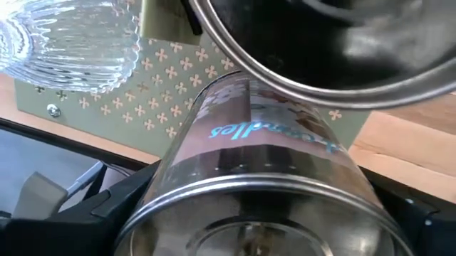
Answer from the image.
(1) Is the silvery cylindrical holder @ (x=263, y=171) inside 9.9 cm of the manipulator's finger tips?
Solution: Yes.
